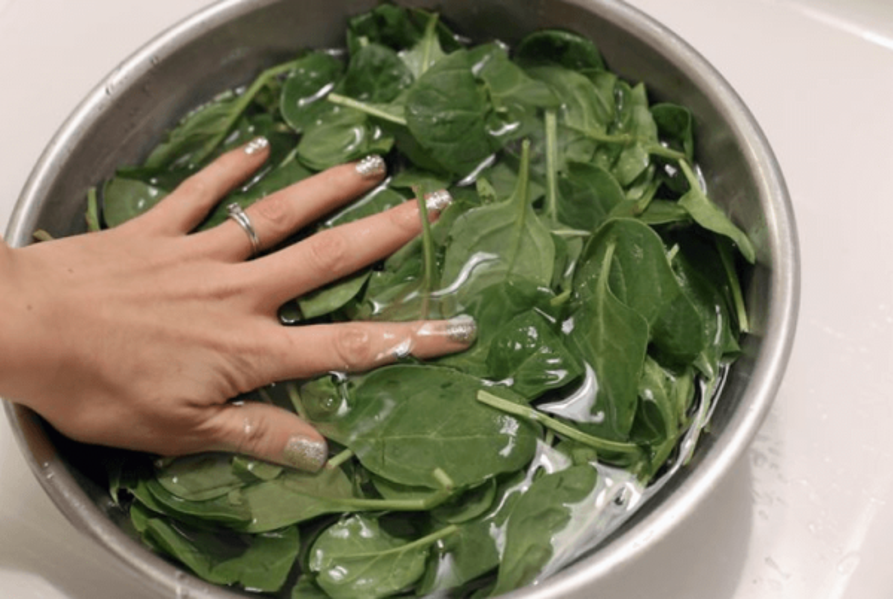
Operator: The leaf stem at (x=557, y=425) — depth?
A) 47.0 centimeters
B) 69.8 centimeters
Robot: A
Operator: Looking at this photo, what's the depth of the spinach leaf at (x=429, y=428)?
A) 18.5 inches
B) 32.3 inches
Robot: A
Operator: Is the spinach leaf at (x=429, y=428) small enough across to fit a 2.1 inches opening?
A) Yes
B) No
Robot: A
